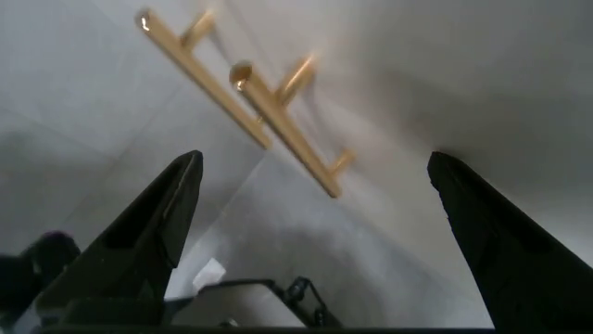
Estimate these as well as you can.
* **distance from camera to the surface at x=314, y=243:** 83.9 centimetres
* **the surface at x=356, y=241 observed depth:** 80.3 centimetres
* **line length the surface at x=242, y=301 to the surface at x=355, y=292:** 28.6 centimetres
* **depth separation the surface at x=210, y=314 to the surface at x=320, y=289:** 11.1 centimetres
* **distance camera to the surface at x=355, y=292:** 76.1 centimetres
* **camera depth of the surface at x=60, y=256:** 57.9 centimetres
